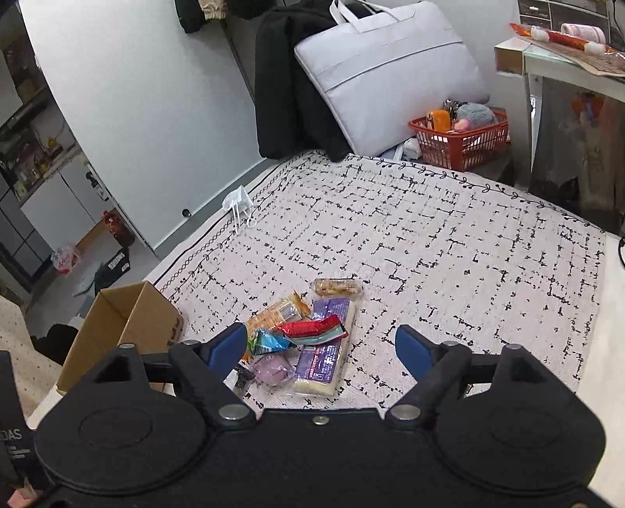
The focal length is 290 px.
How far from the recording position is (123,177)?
120.6 centimetres

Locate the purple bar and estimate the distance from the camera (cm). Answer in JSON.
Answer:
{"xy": [325, 352], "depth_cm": 29.3}

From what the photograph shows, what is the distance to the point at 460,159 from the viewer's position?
0.455 meters

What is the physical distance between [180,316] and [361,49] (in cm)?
61.2

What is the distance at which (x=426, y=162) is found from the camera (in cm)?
53.1

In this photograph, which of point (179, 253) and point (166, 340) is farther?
point (179, 253)

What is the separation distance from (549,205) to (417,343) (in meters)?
0.406

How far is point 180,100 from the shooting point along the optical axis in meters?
1.255

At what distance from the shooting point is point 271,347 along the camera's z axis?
31.1cm

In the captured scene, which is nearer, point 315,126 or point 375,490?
point 375,490

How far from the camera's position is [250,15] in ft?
3.089

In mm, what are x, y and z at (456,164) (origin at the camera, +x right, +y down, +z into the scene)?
(258, -161, 464)

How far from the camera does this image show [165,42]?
1.047m

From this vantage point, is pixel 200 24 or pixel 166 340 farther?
pixel 200 24

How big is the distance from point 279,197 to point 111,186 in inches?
44.38

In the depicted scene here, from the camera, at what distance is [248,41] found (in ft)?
3.903

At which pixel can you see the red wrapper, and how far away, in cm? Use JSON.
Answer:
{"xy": [313, 328], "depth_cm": 28.9}

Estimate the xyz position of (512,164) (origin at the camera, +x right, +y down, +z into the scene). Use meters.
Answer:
(0.430, -0.196, 0.505)

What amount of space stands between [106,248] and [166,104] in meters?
1.252
